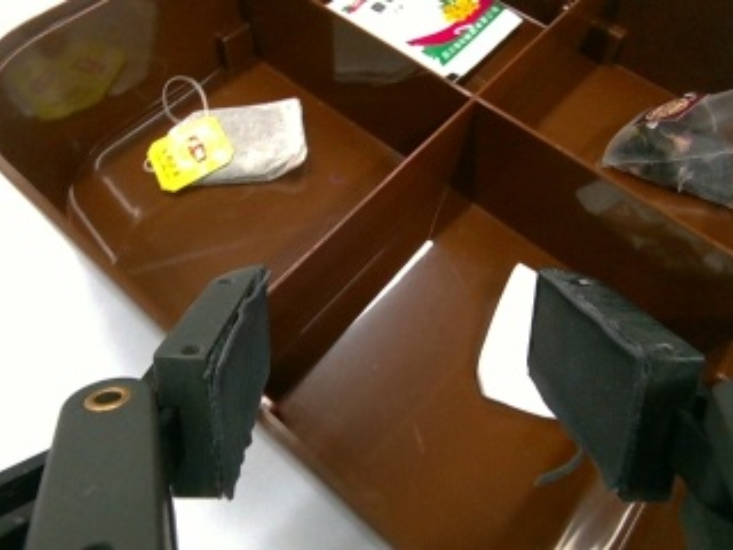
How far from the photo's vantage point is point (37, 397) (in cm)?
16.7

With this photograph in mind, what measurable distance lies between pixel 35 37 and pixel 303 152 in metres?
0.100

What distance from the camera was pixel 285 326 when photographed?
161mm

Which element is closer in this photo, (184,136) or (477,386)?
(477,386)

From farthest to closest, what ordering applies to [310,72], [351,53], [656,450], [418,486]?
[310,72] > [351,53] > [418,486] > [656,450]

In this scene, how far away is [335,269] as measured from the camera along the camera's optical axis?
0.165 metres

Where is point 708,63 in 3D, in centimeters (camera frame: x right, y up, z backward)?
(15.6, 9.7, -22.8)

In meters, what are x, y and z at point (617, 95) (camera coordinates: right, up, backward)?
(0.123, 0.088, -0.245)

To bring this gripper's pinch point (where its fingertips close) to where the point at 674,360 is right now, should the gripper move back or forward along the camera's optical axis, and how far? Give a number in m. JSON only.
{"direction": "back", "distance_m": 0.048}

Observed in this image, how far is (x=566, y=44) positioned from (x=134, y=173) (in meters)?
0.199

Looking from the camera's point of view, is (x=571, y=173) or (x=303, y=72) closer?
(x=571, y=173)

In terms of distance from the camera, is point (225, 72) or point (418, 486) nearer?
point (418, 486)

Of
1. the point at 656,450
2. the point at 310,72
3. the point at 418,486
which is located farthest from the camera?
the point at 310,72

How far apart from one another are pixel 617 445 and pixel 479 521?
0.100 metres

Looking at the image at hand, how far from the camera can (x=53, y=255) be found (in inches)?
7.53

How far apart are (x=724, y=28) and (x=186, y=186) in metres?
0.240

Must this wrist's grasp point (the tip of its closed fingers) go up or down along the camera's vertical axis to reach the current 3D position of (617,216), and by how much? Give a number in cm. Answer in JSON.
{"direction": "up", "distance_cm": 2.7}

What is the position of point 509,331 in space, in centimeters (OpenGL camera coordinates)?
(5.1, -2.0, -17.9)

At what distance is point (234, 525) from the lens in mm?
154

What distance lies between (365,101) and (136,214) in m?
0.106

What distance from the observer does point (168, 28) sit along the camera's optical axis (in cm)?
20.4

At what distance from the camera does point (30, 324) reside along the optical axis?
0.179 m

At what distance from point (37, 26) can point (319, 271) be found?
12.6cm

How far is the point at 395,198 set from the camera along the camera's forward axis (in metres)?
0.167

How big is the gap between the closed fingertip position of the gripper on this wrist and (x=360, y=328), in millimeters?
71

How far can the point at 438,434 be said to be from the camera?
0.551ft

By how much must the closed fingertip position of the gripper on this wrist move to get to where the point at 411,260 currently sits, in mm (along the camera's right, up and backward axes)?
(10, 13, -83)
